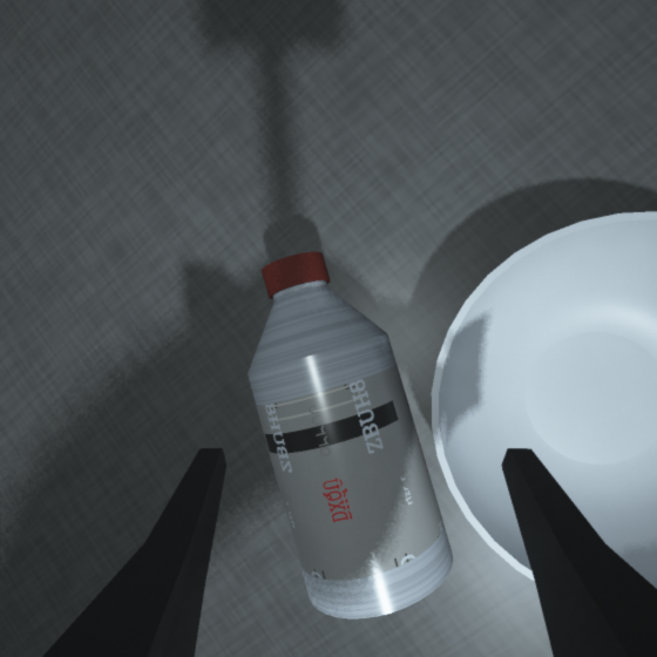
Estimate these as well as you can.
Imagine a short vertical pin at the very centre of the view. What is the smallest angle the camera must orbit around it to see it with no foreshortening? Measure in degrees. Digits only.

79

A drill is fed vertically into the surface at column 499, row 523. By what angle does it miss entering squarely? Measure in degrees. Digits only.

64

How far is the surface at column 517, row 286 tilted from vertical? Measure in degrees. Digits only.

36

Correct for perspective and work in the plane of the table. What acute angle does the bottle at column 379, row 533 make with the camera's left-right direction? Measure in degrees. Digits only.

74

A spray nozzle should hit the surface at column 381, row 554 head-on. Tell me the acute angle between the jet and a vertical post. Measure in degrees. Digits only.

18

